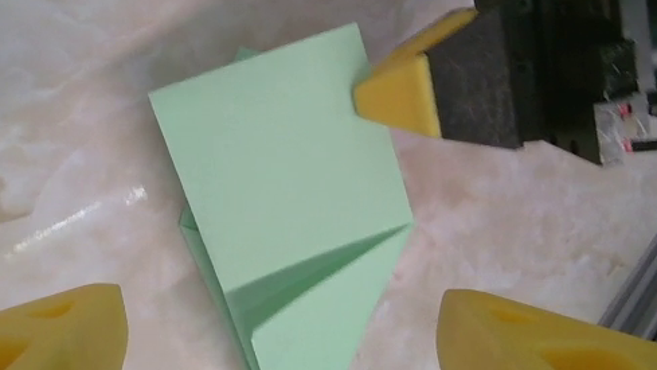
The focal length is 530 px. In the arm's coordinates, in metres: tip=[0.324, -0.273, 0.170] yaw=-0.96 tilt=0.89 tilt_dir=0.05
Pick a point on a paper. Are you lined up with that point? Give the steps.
Paper: at (297, 229)
Spot straight below the gripper: (78, 283)
Offset right in the picture ≈ 0.075 m
Offset up in the picture ≈ 0.022 m
Picture right, in the arm's axes = (cos(yaw), sin(yaw)) = (cos(-0.96), sin(-0.96)) = (0.574, -0.819)
Picture up, in the arm's axes = (-sin(yaw), cos(yaw)) = (0.819, 0.574)
Move = offset right × picture right + offset up × picture up = 0.075 × (0.574, -0.819) + 0.022 × (0.819, 0.574) = (0.061, -0.049) m
New position = tip + move = (0.324, -0.273) + (0.061, -0.049) = (0.385, -0.322) m
Distance to move = √(0.061² + (-0.049)²) = 0.078 m
Lined up (within 0.02 m)? 0.078 ≥ 0.02, so no
